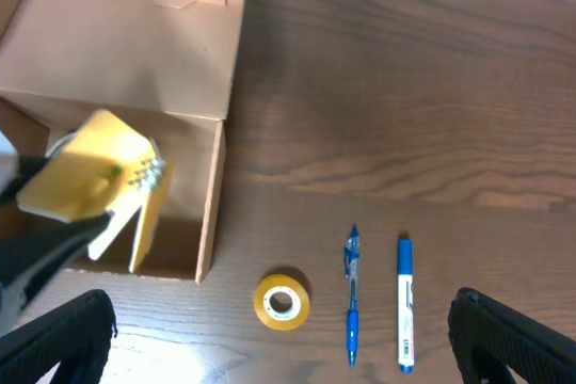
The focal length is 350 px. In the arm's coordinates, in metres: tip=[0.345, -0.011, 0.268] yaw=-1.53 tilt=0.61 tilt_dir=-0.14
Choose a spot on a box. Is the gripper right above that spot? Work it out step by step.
Box: pixel (64, 58)
Going straight down, the gripper lands at: (247, 267)
Gap right in the image ≈ -0.158 m
Gap up in the image ≈ 0.175 m
Image right, in the arm's axes = (cos(yaw), sin(yaw)) = (cos(-1.53), sin(-1.53)) = (0.041, -0.999)
Image up, in the arm's axes = (-sin(yaw), cos(yaw)) = (0.999, 0.041)
Move = gap right * image right + gap up * image up = -0.158 * (0.041, -0.999) + 0.175 * (0.999, 0.041) = (0.168, 0.165) m
Goal = tip + move = (0.345, -0.011) + (0.168, 0.165) = (0.513, 0.154) m
Length of the move = sqrt(0.168^2 + 0.165^2) = 0.235 m
Lined up (within 0.02 m)? 0.235 >= 0.02, so no
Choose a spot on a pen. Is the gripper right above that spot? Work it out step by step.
Pen: pixel (351, 252)
Going straight down, the gripper lands at: (247, 267)
Gap right in the image ≈ 0.113 m
Gap up in the image ≈ 0.016 m
Image right, in the arm's axes = (cos(yaw), sin(yaw)) = (cos(-1.53), sin(-1.53)) = (0.041, -0.999)
Image up, in the arm's axes = (-sin(yaw), cos(yaw)) = (0.999, 0.041)
Move = gap right * image right + gap up * image up = 0.113 * (0.041, -0.999) + 0.016 * (0.999, 0.041) = (0.021, -0.112) m
Goal = tip + move = (0.345, -0.011) + (0.021, -0.112) = (0.366, -0.123) m
Length of the move = sqrt(0.021^2 + (-0.112)^2) = 0.114 m
Lined up (within 0.02 m)? 0.114 >= 0.02, so no
